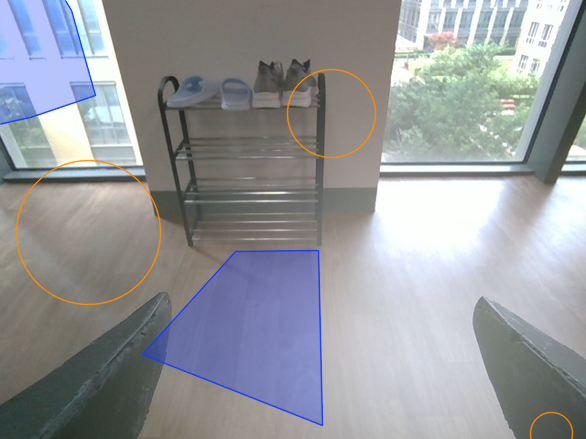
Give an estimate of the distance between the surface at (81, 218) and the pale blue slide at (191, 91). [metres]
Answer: Close to 0.77 m.
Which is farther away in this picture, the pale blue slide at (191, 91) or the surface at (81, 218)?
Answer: Probably the surface at (81, 218).
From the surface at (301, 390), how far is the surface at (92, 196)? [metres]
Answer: Just about 1.35 m.
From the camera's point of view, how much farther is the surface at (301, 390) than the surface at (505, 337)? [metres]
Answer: About 0.78 m.
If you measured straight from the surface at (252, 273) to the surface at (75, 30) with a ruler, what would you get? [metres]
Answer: About 1.33 m.
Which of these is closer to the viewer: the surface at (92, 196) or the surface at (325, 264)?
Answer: The surface at (325, 264) is closer to the camera.
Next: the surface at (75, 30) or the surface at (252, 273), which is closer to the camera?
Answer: The surface at (252, 273), by the look of it.
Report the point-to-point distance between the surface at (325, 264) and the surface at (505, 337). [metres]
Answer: About 1.16 m apart.
